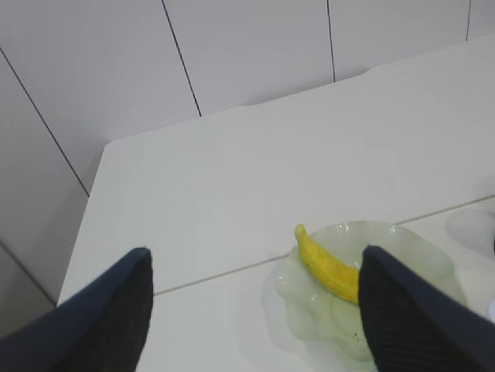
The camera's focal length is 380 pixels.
Operator: How far ahead of the fingertips, in the direction they point, is the banana at (339, 278)?
[A] 0.740 meters
[B] 1.119 meters
[C] 0.324 meters
[D] 0.490 meters
Robot: C
Operator: How far left or right should I steer the arm to line up with the pale green plate at (319, 317)?
[A] left by 0.088 meters
[B] right by 0.088 meters
Robot: B
Operator: alignment move for the banana at (339, 278)?
[A] left by 0.116 meters, then up by 0.241 meters
[B] right by 0.116 meters, then down by 0.241 meters
[C] right by 0.116 meters, then up by 0.241 meters
[D] left by 0.116 meters, then down by 0.241 meters
Robot: B
Operator: How far in front of the tool tip does the pale green plate at (319, 317) sit along the gripper's pointing direction, ignoring sideways offset?
[A] 0.034 meters
[B] 0.299 meters
[C] 0.070 meters
[D] 0.144 meters
Robot: B
Operator: Need the vertical delta between the gripper's pointing axis and the pale green plate at (319, 317) in tool coordinates.
[A] down by 0.283 meters
[B] up by 0.283 meters
Robot: A
